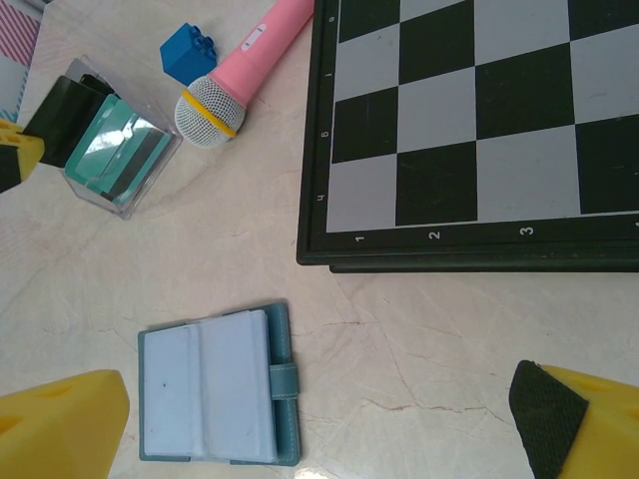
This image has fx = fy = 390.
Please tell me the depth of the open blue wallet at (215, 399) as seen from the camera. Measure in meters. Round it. ~0.28 meters
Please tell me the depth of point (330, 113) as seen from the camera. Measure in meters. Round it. ~0.24 meters
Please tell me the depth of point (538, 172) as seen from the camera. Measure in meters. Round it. ~0.17 meters
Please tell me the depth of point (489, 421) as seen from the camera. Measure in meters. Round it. ~0.20 meters
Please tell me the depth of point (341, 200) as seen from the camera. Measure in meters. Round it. ~0.22 meters
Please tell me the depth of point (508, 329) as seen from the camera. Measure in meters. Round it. ~0.20 meters
